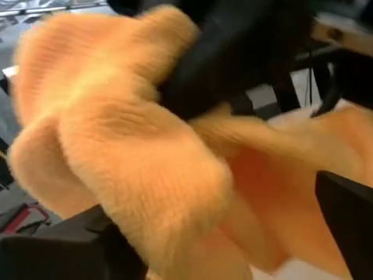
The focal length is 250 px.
Is the fingertip distance to the hanging towel at pixel <125, 155> shorter than 20 millimetres? (Y/N) N
